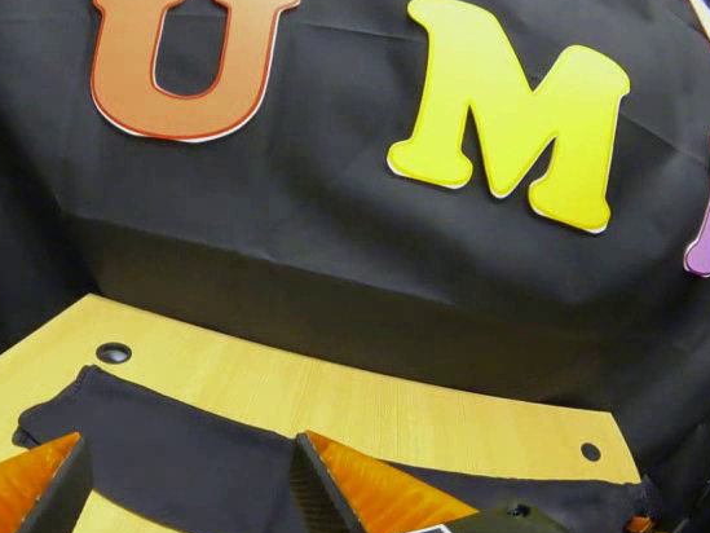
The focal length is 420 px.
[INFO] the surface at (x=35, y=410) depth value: 36 centimetres
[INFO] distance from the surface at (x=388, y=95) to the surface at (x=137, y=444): 59 centimetres
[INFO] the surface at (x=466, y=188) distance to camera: 54 centimetres
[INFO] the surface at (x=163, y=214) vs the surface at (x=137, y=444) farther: the surface at (x=163, y=214)
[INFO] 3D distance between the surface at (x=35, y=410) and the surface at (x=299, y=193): 47 centimetres
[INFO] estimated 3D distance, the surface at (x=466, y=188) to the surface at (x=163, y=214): 43 centimetres
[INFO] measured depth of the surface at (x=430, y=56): 48 centimetres
